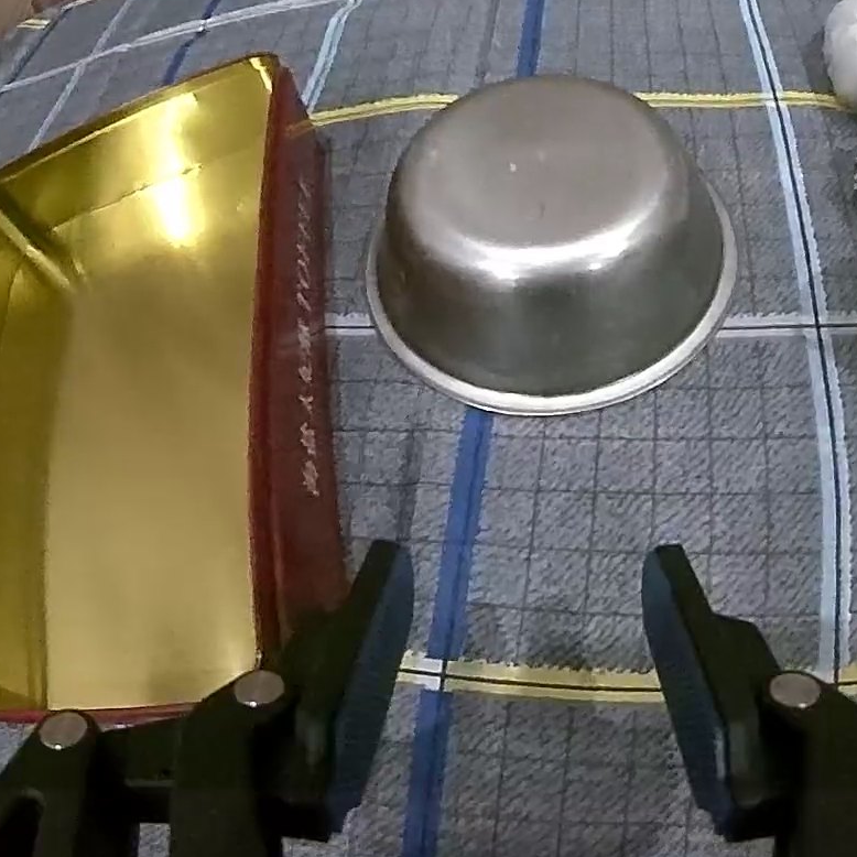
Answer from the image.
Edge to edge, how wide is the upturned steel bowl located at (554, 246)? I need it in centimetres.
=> The upturned steel bowl located at (554, 246): about 11.5 centimetres.
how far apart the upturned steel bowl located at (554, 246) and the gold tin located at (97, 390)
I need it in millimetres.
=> It comes to 190 millimetres.
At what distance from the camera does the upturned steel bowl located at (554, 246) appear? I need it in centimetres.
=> The camera is 18.2 centimetres from the upturned steel bowl located at (554, 246).
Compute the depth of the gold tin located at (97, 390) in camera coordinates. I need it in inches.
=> Close to 9.1 inches.
